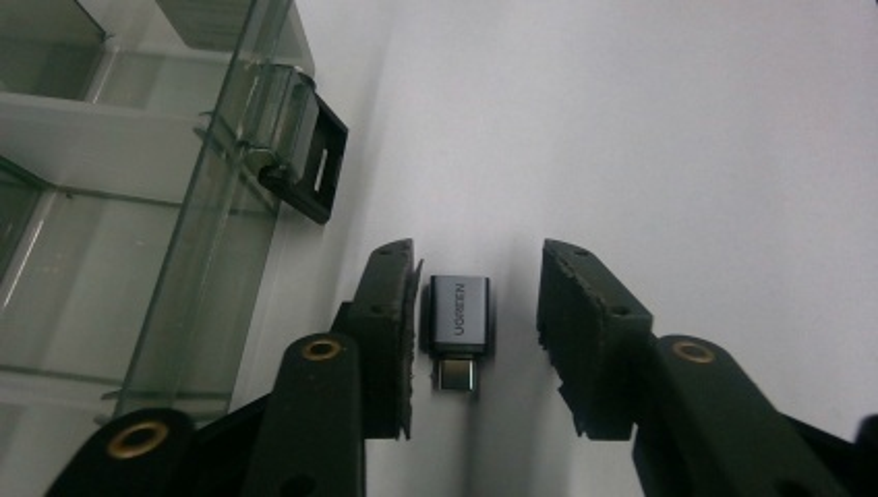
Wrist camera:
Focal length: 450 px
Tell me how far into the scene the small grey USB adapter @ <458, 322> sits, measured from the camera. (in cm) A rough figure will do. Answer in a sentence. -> I'd estimate 10 cm.
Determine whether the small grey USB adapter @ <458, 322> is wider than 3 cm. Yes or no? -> No
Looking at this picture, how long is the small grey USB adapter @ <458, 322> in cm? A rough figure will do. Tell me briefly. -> Estimated 3 cm.
